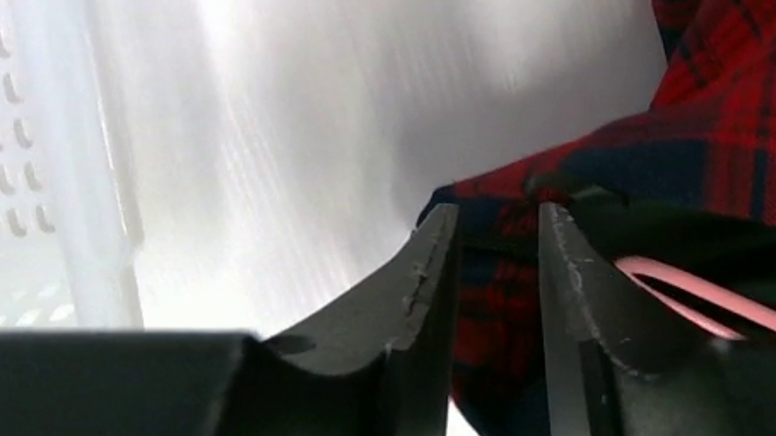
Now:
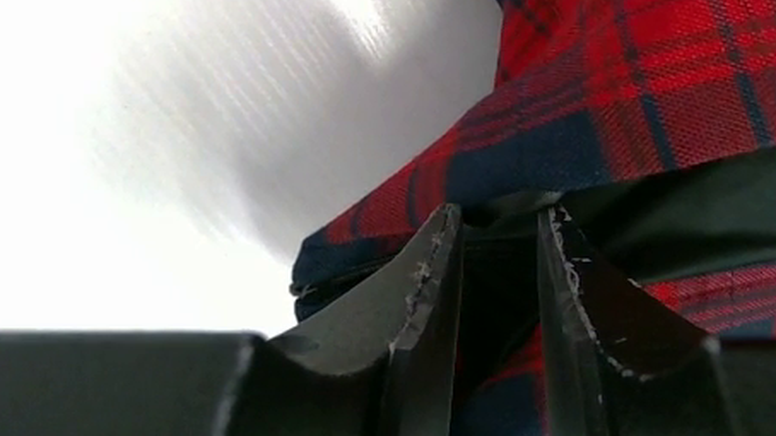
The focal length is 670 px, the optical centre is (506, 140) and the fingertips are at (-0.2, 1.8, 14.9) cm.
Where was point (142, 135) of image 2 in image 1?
[327, 87]
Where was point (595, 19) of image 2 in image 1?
[747, 75]
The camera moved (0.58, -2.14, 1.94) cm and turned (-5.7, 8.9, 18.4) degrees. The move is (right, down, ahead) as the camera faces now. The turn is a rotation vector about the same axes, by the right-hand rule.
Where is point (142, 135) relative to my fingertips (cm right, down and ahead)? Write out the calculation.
In image 1: (327, 87)
Lens distortion: small
With the camera's turn undone = (327, 87) rotated by (5.7, -8.9, -18.4) degrees = (190, 96)
Shift in x = 190 − 142 = 48 px
Pixels from centre = 190 − 506 = -316 px
Depth = (focal length × move right − pixels from centre × move ahead) / shift = (670 × 0.58 − (-316) × 1.94) / 48 = (388.6 − (-613.04)) / 48 = 1001.64 / 48 = 20.9 cm
Right of the camera = (x − centre x) × depth / focal length = (142 − 506) × 20.9 / 670 = -11.4 cm
Down from the camera = (y − centre y) × depth / focal length = (135 − 140) × 20.9 / 670 = -0.2 cm
Offset = (right, down, depth) − fingertips = (-11.4, -0.2, 20.9) − (-0.2, 1.8, 14.9) = (-11.2, -2.0, 6.0) cm
Would closing now pinch that exact spot? no
